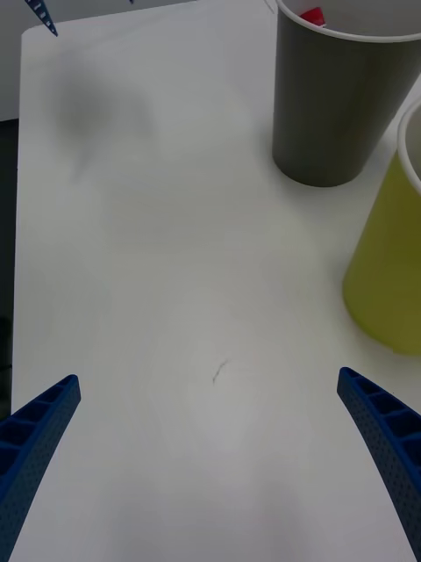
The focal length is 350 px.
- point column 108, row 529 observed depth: 31.7 cm.
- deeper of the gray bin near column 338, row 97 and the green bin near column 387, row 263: The gray bin.
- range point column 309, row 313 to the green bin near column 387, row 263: 14.1 cm.
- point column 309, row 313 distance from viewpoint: 44.3 cm.
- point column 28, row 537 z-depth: 31.0 cm.
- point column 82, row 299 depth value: 43.4 cm.
